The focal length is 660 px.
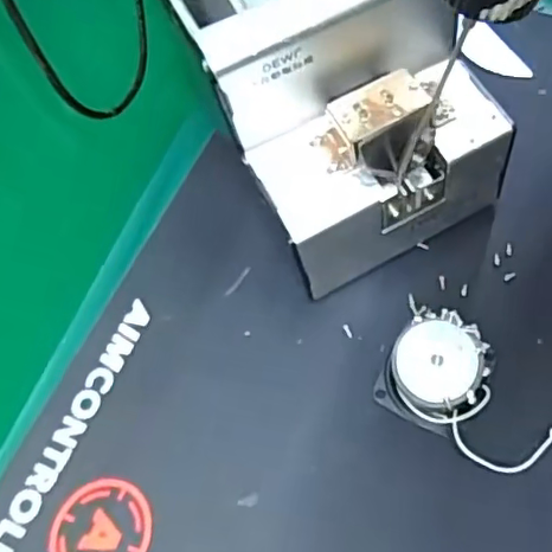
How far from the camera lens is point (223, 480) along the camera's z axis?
0.35 meters

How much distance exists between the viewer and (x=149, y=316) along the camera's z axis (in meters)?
0.39

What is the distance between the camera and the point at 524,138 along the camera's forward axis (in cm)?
39.0

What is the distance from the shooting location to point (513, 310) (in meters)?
0.35

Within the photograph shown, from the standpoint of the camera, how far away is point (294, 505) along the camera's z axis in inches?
13.40

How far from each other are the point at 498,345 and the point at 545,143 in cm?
13.5

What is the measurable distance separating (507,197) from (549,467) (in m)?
0.15

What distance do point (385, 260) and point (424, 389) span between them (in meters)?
0.09

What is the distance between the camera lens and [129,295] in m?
0.40

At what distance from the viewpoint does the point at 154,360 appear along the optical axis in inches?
14.96

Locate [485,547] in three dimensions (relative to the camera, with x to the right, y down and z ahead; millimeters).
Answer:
(100, 127, 321)

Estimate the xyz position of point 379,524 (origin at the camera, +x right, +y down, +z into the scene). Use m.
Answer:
(0.052, 0.118, 0.333)

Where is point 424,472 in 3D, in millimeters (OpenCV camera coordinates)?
(75, 95, 333)

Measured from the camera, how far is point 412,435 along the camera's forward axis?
1.107 ft

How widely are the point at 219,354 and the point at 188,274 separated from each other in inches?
2.11

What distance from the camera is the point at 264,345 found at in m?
0.37
